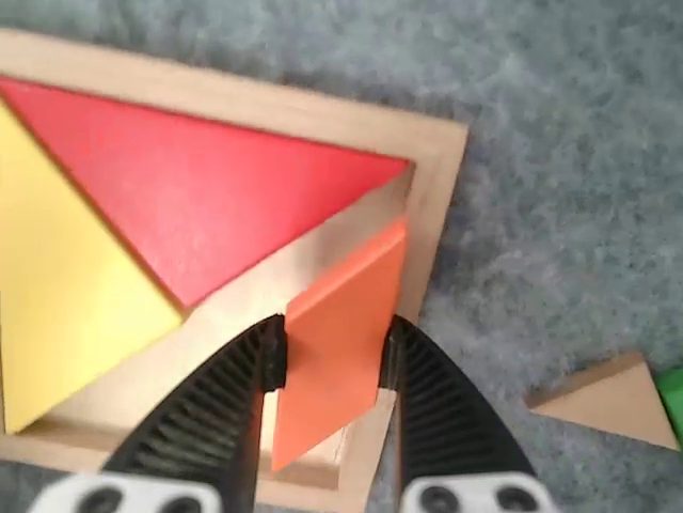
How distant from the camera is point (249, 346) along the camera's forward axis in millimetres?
107

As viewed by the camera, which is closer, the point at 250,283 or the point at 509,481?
the point at 509,481

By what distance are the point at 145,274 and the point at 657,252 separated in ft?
0.447

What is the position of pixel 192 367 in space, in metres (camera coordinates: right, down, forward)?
(-0.044, 0.036, 0.150)

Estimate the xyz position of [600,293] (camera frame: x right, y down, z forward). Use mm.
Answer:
(74, 12, 136)

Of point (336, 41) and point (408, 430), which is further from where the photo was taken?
point (336, 41)

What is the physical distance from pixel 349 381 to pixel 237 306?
0.042 meters

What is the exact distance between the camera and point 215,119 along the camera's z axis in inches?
4.55

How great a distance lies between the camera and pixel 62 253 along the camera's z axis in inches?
4.92

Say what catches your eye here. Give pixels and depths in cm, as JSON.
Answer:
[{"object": "yellow triangle", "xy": [53, 290], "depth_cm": 12.9}, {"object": "tan triangle", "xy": [614, 401], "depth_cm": 13.9}, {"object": "square wooden tray", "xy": [438, 204], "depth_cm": 12.0}, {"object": "red triangle", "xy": [204, 192], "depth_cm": 11.9}, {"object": "orange parallelogram", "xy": [336, 337], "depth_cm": 11.1}]

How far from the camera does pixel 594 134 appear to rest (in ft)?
0.399

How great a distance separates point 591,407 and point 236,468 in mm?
109

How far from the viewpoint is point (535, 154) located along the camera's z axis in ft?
0.407

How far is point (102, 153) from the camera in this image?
0.117 metres

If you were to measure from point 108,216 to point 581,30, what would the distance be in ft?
0.401

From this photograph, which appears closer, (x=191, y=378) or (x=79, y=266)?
(x=191, y=378)

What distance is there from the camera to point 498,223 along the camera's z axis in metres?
0.131

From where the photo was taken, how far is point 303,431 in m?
0.125
